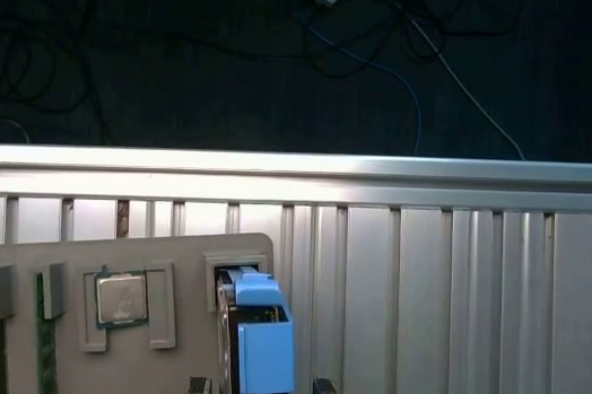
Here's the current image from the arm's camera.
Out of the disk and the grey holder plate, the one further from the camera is the grey holder plate.
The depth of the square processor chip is 30 cm.
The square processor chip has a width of 3 cm.
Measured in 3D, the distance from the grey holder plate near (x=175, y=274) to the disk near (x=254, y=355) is 16 cm.
